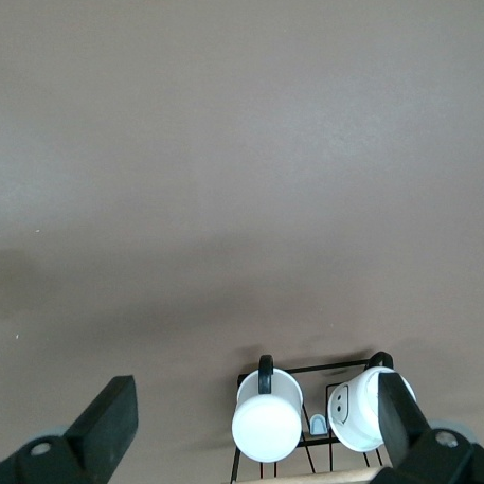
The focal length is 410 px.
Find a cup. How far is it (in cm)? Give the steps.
Pixel: (267, 417)
Opposite edges: (237, 407), (300, 410)
Span in the image = √((300 - 237)² + (410 - 407)²) = 63 px
Real span ≈ 8.2 cm
Depth = focal length × real span / span in the image = 410 × 8.2 / 63 = 53.4 cm
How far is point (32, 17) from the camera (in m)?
0.578
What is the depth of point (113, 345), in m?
0.650
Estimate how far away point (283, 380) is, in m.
0.580
